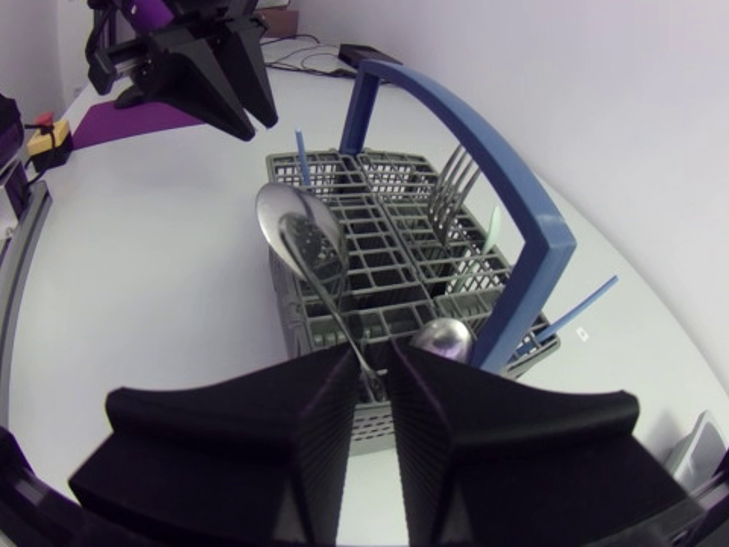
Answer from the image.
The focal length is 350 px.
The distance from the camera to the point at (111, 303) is 0.272 m.
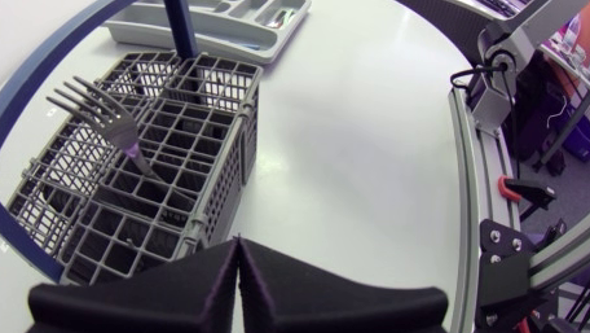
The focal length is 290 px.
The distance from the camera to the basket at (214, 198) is 0.182 m.
